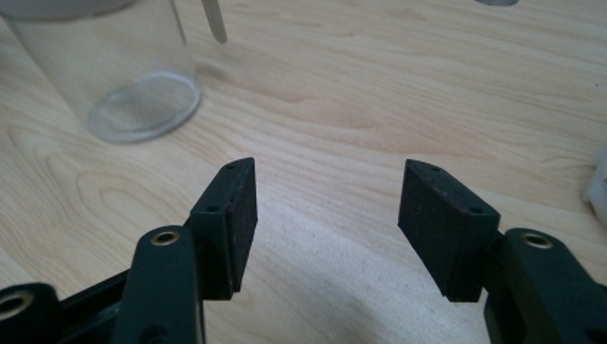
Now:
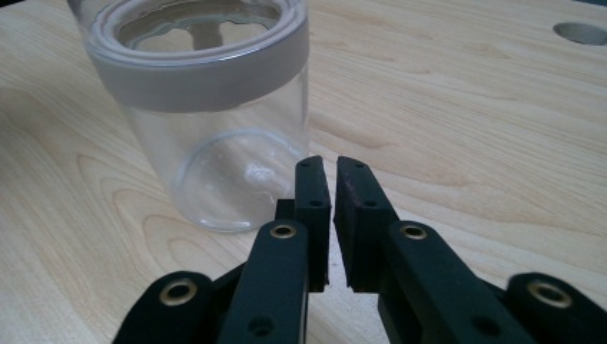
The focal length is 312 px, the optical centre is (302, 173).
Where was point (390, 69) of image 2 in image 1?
[316, 34]
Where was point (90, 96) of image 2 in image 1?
[20, 73]
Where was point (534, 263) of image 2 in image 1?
hidden
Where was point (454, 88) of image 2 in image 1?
[373, 47]
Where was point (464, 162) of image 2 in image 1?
[374, 108]
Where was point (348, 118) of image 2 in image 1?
[274, 78]
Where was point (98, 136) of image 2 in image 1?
[29, 109]
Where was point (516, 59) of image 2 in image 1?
[431, 20]
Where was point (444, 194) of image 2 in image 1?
[353, 135]
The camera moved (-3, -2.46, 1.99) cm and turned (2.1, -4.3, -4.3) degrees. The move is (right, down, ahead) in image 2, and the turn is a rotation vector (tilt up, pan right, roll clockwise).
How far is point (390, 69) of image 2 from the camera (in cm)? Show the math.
Match in image 1: (316, 34)
Lens distortion: small
Corrected for the turn = (316, 34) rotated by (-2.1, 4.3, 4.3) degrees = (349, 49)
Parallax in x = 349 - 390 = -41 px
Pixels from centre = 349 - 302 = 47 px
Depth = (focal length · move right - pixels from centre · move ahead) / parallax = (312 · (-3) - 47 · 1.99) / (-41) = (-936 - 93.53) / (-41) = -1029.53 / (-41) = 25.1 cm
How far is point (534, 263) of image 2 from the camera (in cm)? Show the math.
Match in image 1: hidden, so can't triangulate
Depth by eye ≈ 14.1 cm
